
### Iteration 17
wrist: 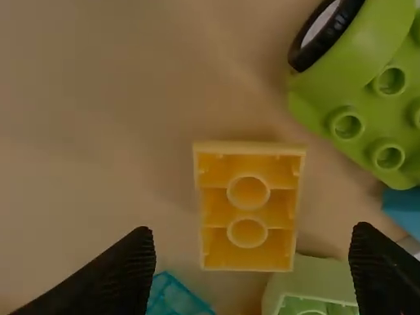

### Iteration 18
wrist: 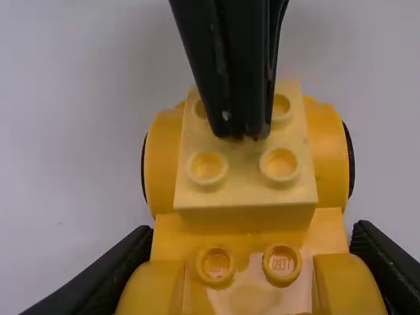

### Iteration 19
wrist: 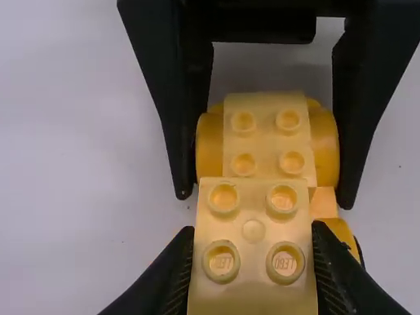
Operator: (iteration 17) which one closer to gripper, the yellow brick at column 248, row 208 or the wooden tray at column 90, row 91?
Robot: Closest is the yellow brick.
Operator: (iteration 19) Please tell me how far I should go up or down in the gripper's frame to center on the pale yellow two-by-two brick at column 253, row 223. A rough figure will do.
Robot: It's 1 cm up.
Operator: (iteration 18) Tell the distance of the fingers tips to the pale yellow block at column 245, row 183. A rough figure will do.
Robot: 3 cm, roughly.
